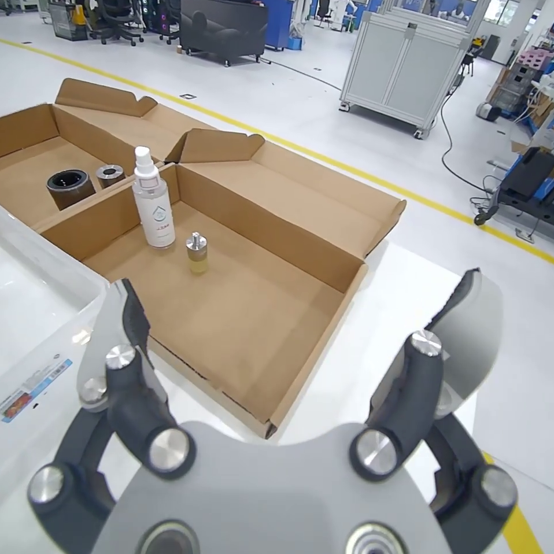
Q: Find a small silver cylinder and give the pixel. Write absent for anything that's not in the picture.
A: (110, 176)
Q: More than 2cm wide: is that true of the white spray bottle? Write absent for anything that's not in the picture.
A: yes
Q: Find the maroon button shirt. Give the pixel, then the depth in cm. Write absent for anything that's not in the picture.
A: absent
